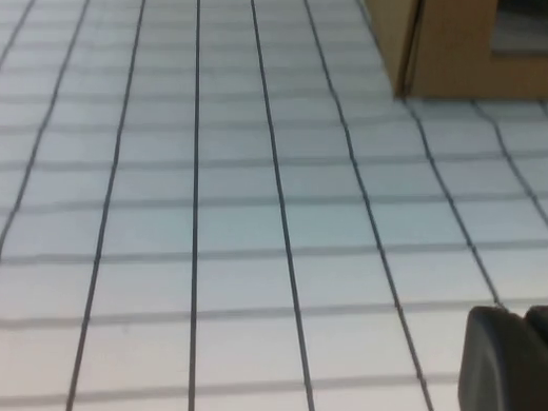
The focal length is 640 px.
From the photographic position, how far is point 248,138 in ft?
1.351

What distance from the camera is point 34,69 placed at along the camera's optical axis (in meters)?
0.478

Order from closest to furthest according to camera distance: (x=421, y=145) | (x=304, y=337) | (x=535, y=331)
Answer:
(x=535, y=331) < (x=304, y=337) < (x=421, y=145)

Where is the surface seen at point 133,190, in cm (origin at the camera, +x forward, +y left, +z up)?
(37.0, 8.1, 0.9)

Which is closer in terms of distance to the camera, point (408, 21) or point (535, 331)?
point (535, 331)

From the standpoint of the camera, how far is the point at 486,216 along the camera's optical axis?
35.5cm

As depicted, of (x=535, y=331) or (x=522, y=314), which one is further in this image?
(x=522, y=314)

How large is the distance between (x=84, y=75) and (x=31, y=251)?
18.5 cm

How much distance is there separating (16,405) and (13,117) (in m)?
0.227

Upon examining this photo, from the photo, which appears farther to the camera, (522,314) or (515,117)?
(515,117)

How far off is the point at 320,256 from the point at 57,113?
215mm

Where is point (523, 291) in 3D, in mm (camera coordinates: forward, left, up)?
(313, -122, -42)

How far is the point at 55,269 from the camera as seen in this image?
320 millimetres

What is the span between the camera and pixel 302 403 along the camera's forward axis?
0.263 meters

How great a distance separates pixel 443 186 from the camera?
37.5cm

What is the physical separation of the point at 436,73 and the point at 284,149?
0.386 feet

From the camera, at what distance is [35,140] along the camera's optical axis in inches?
16.04

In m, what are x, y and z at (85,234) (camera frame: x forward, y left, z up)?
(0.340, 0.099, -0.015)

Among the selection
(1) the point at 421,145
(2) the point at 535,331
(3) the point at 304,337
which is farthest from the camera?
(1) the point at 421,145

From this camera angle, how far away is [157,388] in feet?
0.877

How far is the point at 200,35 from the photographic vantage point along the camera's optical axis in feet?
1.722

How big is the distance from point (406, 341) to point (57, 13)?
0.424m

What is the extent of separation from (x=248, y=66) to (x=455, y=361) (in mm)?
287
